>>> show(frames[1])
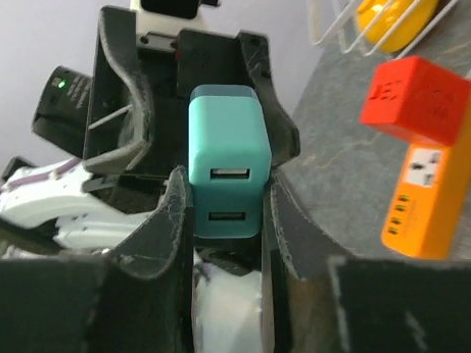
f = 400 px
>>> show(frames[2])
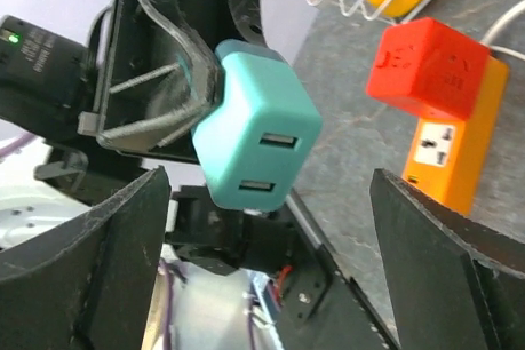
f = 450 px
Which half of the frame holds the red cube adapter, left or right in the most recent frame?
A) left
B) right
B) right
